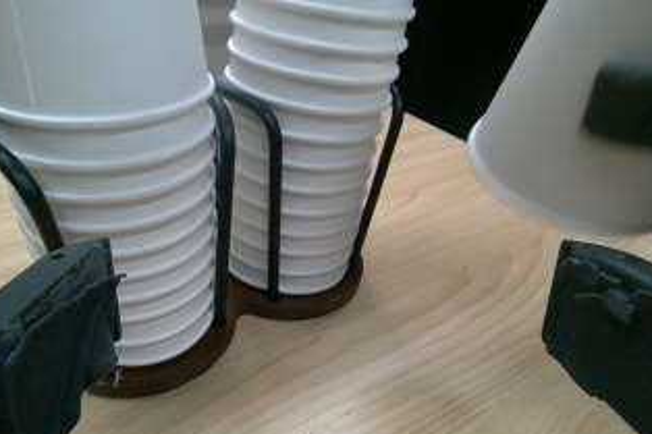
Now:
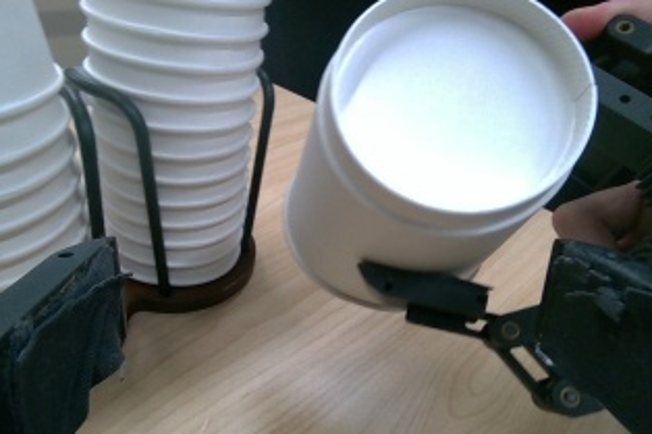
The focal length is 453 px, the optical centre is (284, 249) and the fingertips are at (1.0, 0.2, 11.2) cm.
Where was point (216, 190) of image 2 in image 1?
[336, 202]
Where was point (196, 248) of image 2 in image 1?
[308, 257]
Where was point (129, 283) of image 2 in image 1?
[238, 286]
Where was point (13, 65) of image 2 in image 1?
[177, 71]
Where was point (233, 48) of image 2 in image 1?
[372, 61]
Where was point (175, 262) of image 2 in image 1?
[287, 270]
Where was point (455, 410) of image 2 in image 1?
out of view
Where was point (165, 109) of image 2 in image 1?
[299, 118]
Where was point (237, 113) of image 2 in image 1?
[366, 127]
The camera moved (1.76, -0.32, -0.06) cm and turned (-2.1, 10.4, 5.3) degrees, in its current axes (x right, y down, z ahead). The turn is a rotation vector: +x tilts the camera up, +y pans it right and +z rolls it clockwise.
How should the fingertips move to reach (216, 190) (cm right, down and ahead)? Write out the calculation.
Same point in image 1: (336, 202)
Lens distortion: small
With the camera's turn undone = (336, 202) rotated by (2.1, -10.4, -5.3) degrees = (248, 185)
Shift in x = 248 − 216 = 32 px
Pixels from centre = 248 − 284 = -36 px
Depth = (focal length × move right − pixels from centre × move ahead) ÷ shift = (453 × 1.76 − (-36) × (-0.06)) ÷ 32 = (797.28 − 2.16) ÷ 32 = 795.12 ÷ 32 = 24.8 cm
Right of the camera = (x − centre x) × depth ÷ focal length = (216 − 284) × 24.8 ÷ 453 = -3.7 cm
Down from the camera = (y − centre y) × depth ÷ focal length = (190 − 249) × 24.8 ÷ 453 = -3.2 cm
Offset = (right, down, depth) − fingertips = (-3.7, -3.2, 24.8) − (1.0, 0.2, 11.2) = (-4.7, -3.4, 13.6) cm
Between the fingers? no
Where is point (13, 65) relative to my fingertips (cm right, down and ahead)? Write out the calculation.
Same point in image 1: (177, 71)
Lens distortion: small
With the camera's turn undone = (177, 71) rotated by (2.1, -10.4, -5.3) degrees = (64, 54)
Shift in x = 64 − 13 = 51 px
Pixels from centre = 64 − 284 = -220 px
Depth = (focal length × move right − pixels from centre × move ahead) ÷ shift = (453 × 1.76 − (-220) × (-0.06)) ÷ 51 = (797.28 − 13.2) ÷ 51 = 784.08 ÷ 51 = 15.4 cm
Right of the camera = (x − centre x) × depth ÷ focal length = (13 − 284) × 15.4 ÷ 453 = -9.2 cm
Down from the camera = (y − centre y) × depth ÷ focal length = (65 − 249) × 15.4 ÷ 453 = -6.3 cm
Offset = (right, down, depth) − fingertips = (-9.2, -6.3, 15.4) − (1.0, 0.2, 11.2) = (-10.2, -6.5, 4.2) cm
Between the fingers? no
